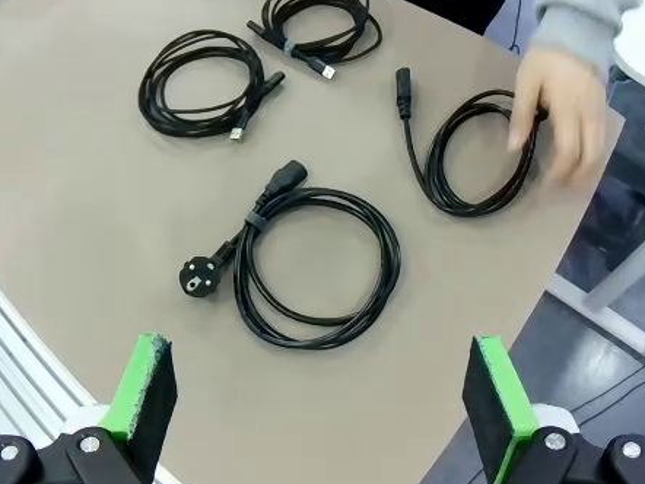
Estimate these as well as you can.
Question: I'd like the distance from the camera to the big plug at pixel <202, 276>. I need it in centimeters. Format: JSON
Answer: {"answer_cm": 45.4}

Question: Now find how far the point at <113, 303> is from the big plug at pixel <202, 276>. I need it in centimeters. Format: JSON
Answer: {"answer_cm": 10.8}

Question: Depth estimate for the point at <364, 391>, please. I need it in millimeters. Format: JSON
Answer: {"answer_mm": 444}

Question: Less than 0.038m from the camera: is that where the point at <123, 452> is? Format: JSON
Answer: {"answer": false}

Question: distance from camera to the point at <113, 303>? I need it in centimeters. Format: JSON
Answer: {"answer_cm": 48.8}

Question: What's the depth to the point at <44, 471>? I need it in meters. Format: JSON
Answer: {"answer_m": 0.087}

